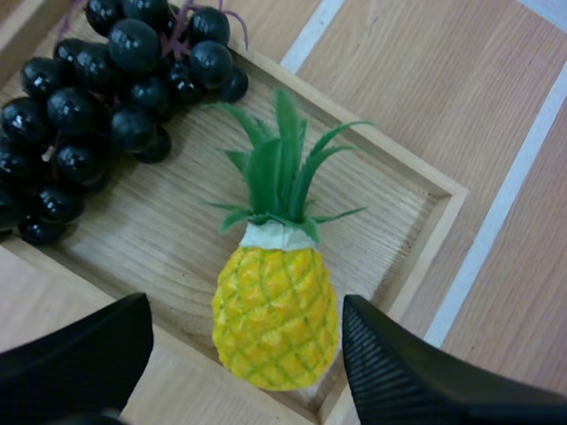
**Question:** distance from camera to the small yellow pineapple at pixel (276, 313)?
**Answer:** 0.138 meters

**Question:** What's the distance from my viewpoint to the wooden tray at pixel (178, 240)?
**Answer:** 0.193 meters

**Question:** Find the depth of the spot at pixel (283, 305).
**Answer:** 0.138 meters

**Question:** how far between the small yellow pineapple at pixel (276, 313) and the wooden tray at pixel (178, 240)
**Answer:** 0.083 meters

